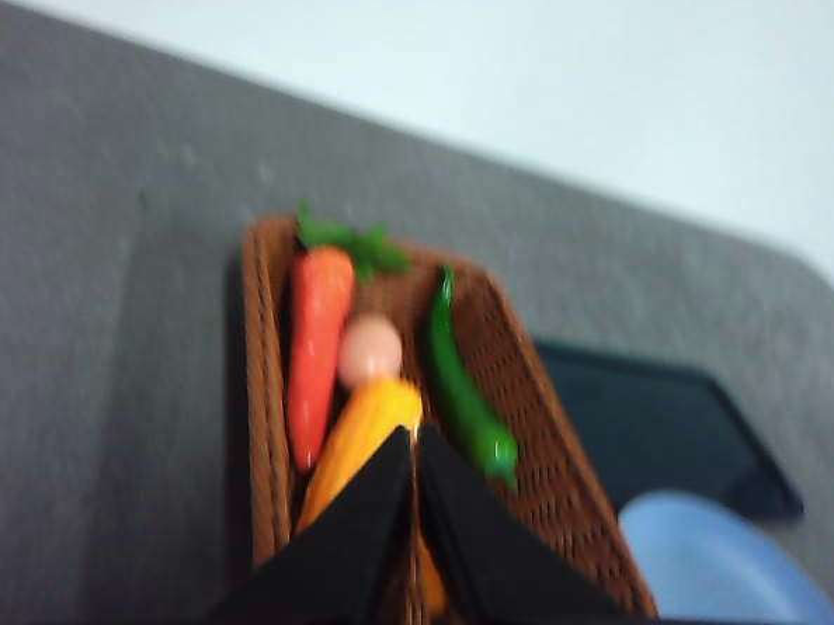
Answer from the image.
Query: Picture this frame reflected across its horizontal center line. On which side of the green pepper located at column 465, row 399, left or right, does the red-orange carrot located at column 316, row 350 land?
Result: Left.
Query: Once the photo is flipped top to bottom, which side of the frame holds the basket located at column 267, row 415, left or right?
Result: Left.
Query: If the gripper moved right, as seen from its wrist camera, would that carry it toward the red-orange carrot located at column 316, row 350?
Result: No.
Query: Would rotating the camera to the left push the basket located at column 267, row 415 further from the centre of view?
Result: No.
